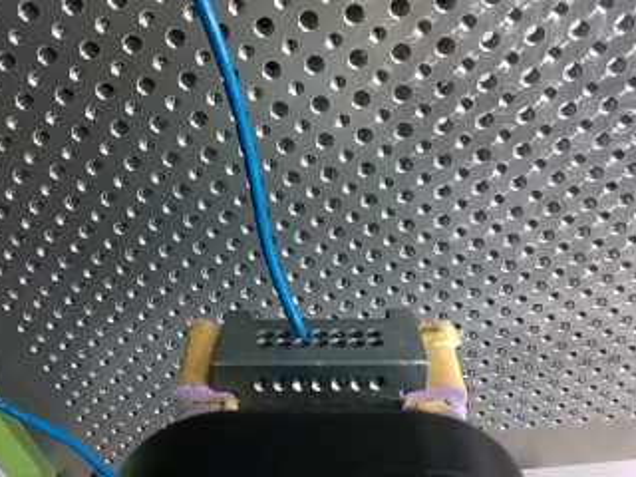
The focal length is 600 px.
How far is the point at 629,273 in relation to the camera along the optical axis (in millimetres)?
365

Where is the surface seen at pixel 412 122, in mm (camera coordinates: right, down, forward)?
(47, -58, 299)

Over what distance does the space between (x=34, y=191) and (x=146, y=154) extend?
6.7cm

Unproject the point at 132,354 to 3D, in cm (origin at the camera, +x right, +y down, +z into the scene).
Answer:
(-12.6, 7.9, 40.3)

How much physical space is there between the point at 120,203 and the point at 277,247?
0.090 m

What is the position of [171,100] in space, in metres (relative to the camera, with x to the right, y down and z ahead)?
(-0.071, -0.067, 0.292)

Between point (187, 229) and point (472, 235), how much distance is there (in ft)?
0.531

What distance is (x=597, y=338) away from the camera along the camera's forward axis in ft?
1.322

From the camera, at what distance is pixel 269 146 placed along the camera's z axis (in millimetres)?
305

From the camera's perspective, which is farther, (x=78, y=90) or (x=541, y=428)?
(x=541, y=428)

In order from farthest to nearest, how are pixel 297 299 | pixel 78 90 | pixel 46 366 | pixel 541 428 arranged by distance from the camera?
pixel 541 428 → pixel 46 366 → pixel 297 299 → pixel 78 90

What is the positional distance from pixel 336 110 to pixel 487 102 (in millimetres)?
73

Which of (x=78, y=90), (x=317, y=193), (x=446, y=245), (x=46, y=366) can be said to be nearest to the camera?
(x=78, y=90)

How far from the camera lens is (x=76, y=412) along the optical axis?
0.442 m

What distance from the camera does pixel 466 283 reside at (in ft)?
1.207

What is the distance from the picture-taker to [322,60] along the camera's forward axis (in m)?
0.282

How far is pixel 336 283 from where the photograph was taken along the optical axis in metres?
0.366

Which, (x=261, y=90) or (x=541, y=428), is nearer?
(x=261, y=90)

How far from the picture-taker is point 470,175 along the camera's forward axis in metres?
0.319

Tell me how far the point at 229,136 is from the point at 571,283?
8.98 inches

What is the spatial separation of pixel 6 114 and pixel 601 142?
29.7 cm

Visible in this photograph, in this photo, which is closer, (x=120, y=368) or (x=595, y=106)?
(x=595, y=106)

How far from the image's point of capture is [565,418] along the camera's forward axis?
1.508 ft
